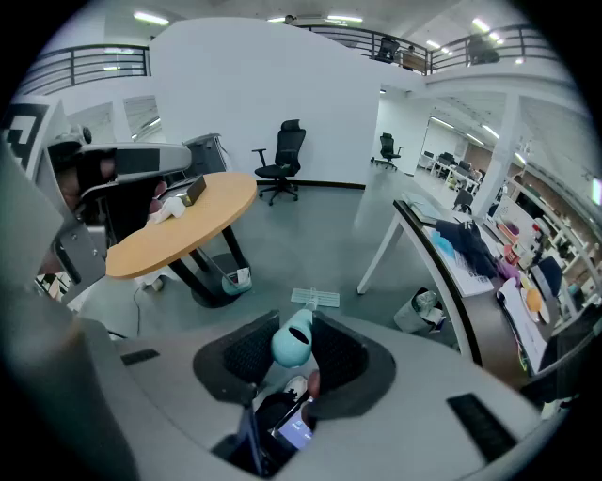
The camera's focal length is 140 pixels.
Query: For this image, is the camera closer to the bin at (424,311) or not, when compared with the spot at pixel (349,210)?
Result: Yes.
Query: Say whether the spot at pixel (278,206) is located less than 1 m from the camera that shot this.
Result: No.
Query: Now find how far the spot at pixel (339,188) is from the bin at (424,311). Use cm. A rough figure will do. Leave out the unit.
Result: 228
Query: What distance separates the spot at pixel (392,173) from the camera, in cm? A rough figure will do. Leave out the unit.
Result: 364
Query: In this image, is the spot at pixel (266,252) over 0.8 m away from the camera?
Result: Yes.
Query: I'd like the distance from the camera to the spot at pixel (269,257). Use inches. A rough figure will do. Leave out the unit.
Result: 51
